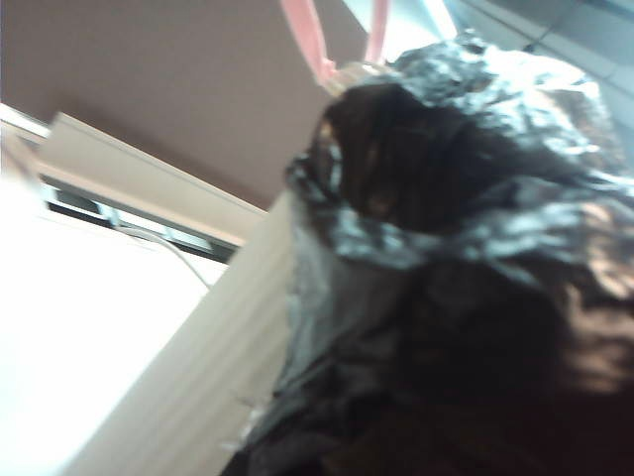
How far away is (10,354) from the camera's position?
0.925ft

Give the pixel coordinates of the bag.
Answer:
[455,259]

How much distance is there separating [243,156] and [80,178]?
22.1 cm

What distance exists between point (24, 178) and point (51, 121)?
0.08m

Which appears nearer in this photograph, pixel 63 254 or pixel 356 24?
pixel 63 254

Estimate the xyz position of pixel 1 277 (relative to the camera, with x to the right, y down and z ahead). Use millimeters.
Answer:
(-232, 27, 323)

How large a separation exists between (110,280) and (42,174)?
0.15 metres

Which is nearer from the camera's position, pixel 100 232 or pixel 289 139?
pixel 100 232

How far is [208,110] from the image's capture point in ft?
1.89

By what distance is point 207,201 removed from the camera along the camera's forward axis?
2.070 ft

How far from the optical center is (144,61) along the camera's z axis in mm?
498

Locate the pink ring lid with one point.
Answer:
(311, 45)

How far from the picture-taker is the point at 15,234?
36.8 centimetres

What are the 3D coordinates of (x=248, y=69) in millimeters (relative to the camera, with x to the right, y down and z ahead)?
(-97, -212, 565)

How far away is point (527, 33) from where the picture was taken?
475.0 cm

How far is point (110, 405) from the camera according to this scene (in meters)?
0.31

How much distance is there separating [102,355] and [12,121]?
294 mm

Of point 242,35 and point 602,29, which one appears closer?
point 242,35

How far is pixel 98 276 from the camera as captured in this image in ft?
1.32
